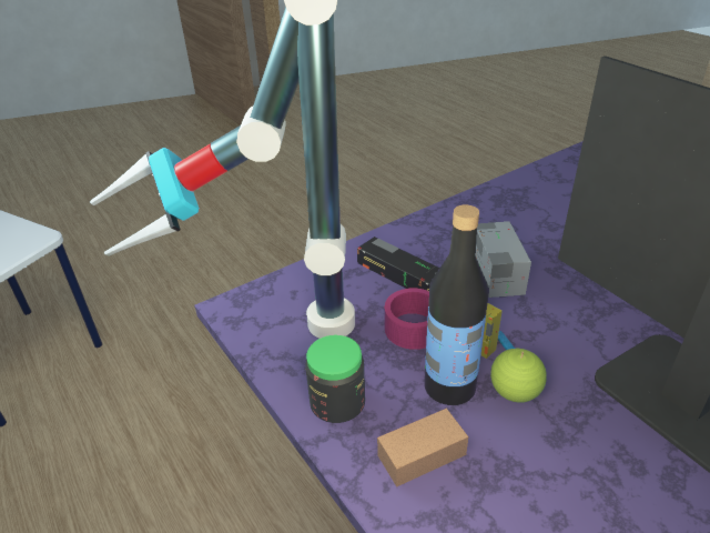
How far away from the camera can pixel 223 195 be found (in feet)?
9.461

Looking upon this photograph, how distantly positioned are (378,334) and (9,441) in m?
1.390

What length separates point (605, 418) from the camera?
822mm

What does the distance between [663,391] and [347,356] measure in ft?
1.474

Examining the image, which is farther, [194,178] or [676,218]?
[194,178]

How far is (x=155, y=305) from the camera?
223.9cm

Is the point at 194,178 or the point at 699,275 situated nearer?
the point at 699,275

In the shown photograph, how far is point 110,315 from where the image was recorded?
2202 millimetres

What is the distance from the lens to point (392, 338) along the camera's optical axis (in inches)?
37.32

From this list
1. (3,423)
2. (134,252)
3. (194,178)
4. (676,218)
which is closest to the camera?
(676,218)

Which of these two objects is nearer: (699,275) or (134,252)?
(699,275)

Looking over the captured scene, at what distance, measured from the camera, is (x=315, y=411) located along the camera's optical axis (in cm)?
82.8

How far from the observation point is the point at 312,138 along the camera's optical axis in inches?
30.13

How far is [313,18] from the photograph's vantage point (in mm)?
666

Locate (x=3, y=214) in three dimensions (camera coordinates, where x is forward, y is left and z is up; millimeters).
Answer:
(1913, 1132, 166)

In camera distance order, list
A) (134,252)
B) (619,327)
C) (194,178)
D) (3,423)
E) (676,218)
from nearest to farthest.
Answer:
(676,218), (194,178), (619,327), (3,423), (134,252)

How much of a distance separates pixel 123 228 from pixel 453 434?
2.283m

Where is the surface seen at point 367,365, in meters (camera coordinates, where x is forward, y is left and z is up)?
(0.914, -0.020, -0.153)

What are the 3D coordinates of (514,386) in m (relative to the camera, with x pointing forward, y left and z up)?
(0.809, -0.217, -0.164)

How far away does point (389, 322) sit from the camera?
934 millimetres

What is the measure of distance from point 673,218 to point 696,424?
11.07 inches

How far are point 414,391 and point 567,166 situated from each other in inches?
31.45

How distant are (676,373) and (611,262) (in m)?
0.174
